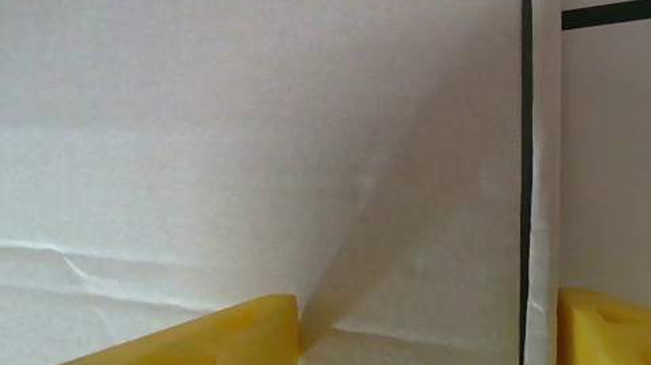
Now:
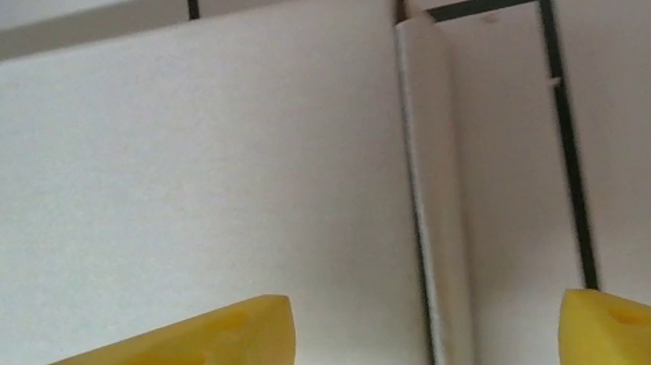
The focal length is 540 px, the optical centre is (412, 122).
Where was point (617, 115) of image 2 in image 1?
out of view
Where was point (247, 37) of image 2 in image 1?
out of view
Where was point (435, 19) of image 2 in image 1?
out of view
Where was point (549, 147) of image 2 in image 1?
out of view
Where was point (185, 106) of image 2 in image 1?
out of view
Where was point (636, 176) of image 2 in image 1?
out of view
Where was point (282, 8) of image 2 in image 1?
out of view
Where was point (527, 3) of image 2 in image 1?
out of view
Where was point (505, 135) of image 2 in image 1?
out of view
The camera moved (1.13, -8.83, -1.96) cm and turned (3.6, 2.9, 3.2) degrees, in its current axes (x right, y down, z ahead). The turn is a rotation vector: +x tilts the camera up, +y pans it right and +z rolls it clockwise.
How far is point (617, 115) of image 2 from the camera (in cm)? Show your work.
In image 1: out of view, so can't triangulate
Depth by eye: about 12.4 cm
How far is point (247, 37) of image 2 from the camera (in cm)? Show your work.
In image 1: out of view, so can't triangulate
Depth by eye: about 15.2 cm
